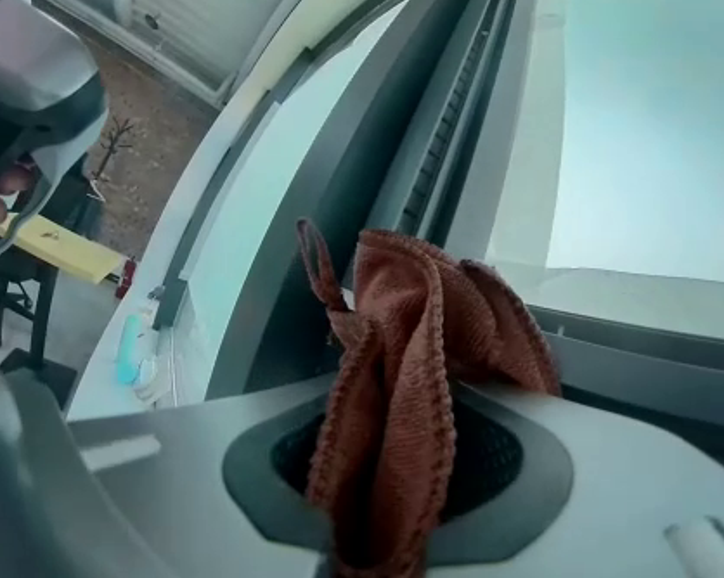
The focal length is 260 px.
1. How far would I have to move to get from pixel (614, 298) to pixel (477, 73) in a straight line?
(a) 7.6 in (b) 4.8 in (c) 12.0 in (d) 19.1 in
a
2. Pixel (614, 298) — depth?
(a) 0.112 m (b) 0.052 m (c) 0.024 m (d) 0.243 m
a
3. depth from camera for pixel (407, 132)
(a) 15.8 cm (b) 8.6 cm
a
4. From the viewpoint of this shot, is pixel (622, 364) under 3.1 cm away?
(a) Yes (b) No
b
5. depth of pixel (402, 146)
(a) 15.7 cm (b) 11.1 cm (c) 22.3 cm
a
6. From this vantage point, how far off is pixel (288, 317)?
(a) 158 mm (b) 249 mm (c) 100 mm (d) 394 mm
a
